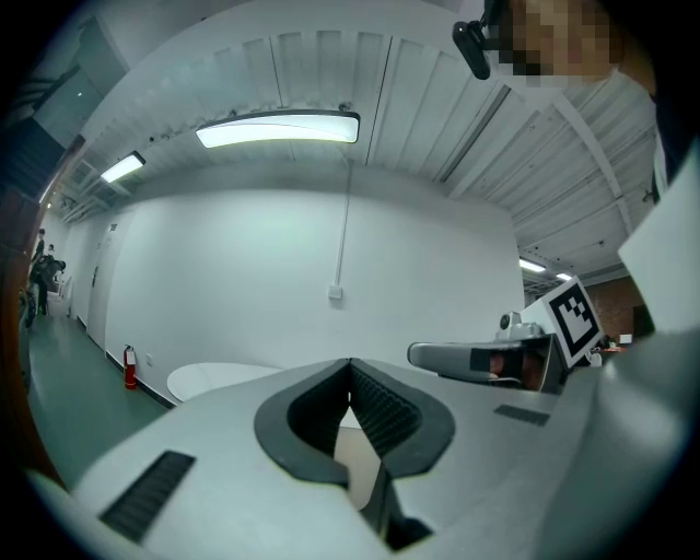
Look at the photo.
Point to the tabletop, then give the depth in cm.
(220, 380), 63.0 centimetres
